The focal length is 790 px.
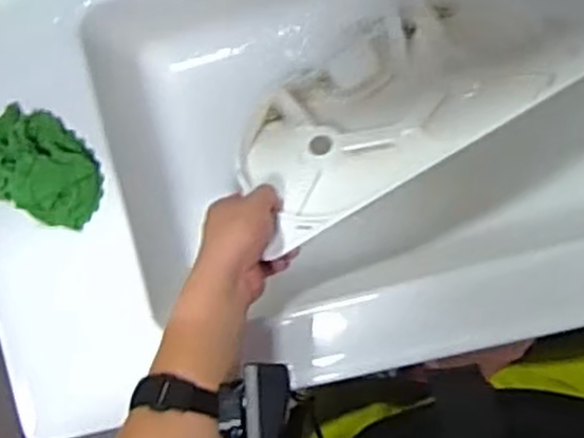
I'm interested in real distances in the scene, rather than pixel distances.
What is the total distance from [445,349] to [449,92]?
0.688 ft

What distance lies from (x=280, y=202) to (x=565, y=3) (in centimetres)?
32.0

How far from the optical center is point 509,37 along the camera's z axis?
0.682 metres

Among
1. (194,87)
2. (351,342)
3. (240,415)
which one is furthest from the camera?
(194,87)

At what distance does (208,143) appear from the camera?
2.680ft

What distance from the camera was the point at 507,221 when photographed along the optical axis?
79.7 cm

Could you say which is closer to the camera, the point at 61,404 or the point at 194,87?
the point at 61,404

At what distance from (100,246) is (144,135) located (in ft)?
0.512

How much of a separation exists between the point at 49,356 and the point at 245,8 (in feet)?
1.239

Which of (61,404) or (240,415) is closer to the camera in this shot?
(240,415)

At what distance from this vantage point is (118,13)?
2.400 feet

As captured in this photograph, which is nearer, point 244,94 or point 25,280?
point 25,280

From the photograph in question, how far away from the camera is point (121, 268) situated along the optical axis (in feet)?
2.257

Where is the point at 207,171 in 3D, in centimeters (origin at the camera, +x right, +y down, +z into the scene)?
(-9.0, -4.9, 82.5)

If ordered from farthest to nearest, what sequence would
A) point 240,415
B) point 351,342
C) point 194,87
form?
point 194,87
point 351,342
point 240,415

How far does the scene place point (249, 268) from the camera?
0.605m

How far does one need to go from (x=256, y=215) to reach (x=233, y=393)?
156 mm

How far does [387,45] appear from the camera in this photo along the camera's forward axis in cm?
69.8

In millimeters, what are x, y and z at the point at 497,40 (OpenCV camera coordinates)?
(168, -147, 686)

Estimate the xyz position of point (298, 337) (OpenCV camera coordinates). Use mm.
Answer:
(4, 97, 652)

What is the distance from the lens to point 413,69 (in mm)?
700

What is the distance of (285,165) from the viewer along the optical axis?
2.274 feet

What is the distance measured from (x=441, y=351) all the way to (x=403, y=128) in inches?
7.37
